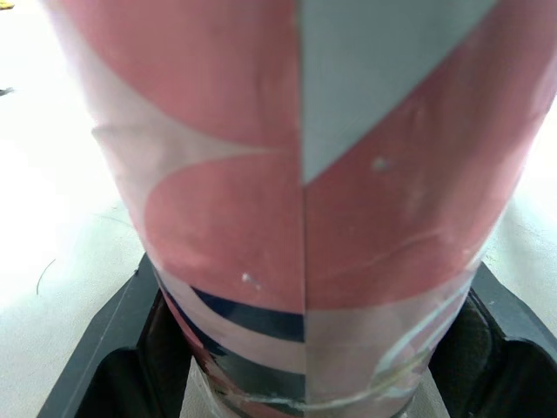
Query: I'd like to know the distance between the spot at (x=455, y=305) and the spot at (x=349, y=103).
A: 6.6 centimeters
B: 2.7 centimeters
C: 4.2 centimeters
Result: C
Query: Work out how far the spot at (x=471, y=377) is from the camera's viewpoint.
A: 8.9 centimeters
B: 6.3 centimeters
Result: B
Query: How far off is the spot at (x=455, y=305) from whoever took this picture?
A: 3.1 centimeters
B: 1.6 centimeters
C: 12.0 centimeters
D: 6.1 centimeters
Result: D
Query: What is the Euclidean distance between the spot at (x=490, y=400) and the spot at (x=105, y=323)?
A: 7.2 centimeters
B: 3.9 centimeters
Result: A
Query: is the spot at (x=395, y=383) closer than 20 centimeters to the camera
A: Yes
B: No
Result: A
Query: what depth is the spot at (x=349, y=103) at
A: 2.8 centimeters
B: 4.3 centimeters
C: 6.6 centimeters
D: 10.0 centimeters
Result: B
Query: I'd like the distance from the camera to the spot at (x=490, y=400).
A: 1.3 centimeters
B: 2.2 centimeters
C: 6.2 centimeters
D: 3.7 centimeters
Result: C
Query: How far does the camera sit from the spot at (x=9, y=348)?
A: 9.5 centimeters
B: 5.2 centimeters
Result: A
